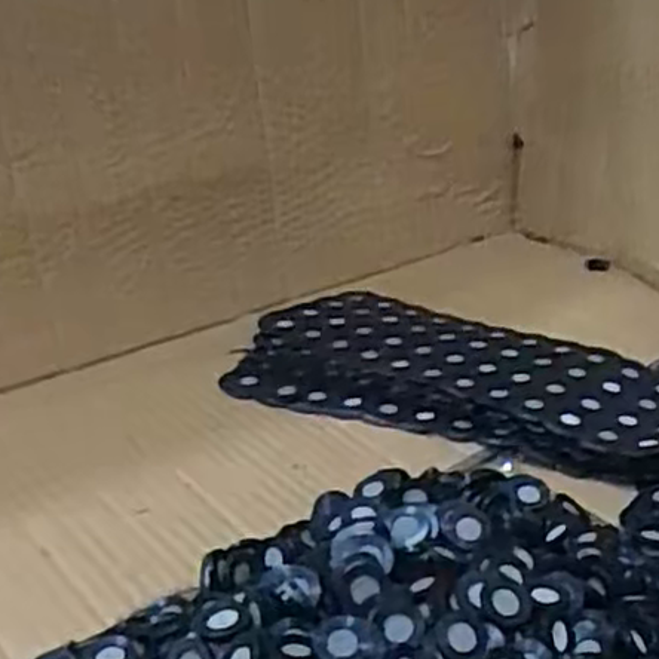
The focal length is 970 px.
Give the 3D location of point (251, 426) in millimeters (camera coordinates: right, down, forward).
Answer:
(-41, 54, 539)

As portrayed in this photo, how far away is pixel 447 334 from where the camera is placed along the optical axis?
0.592 metres

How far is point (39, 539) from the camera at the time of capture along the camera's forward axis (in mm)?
453

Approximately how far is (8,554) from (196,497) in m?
0.085

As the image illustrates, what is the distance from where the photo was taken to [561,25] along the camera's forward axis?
742 millimetres

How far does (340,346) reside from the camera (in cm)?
59.7

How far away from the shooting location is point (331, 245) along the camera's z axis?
2.332 ft

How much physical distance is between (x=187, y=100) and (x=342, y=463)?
260mm

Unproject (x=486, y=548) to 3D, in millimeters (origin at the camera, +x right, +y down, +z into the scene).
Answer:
(59, 83, 357)

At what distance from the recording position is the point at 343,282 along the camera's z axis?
2.294 feet

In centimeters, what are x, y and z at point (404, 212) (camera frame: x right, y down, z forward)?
(5.8, -8.4, 74.2)

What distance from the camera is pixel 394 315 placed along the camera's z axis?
0.628 m

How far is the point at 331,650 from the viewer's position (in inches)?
12.37

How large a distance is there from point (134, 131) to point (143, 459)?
0.694 feet

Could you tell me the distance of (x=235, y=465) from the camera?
501 millimetres

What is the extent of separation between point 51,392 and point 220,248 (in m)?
0.145
